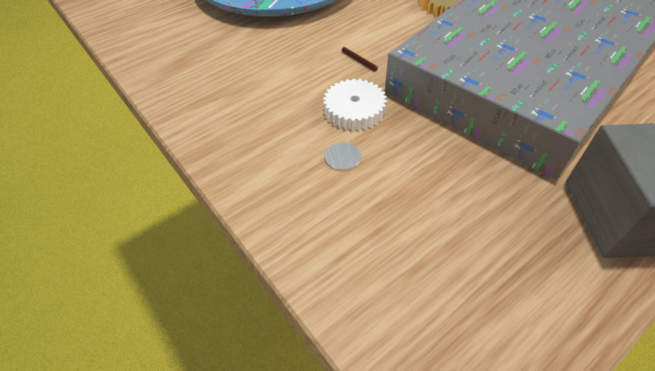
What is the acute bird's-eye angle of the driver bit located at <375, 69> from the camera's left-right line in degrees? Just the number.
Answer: 48
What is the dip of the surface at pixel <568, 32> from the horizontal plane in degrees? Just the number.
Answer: 0
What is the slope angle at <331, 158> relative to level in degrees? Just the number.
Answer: 0
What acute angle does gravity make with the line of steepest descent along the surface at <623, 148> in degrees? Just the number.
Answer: 90
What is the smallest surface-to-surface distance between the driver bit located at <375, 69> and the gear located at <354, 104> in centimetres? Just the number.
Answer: 2.6
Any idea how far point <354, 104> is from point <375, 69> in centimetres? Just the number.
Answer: 5.8
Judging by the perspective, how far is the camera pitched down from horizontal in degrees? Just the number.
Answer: 51
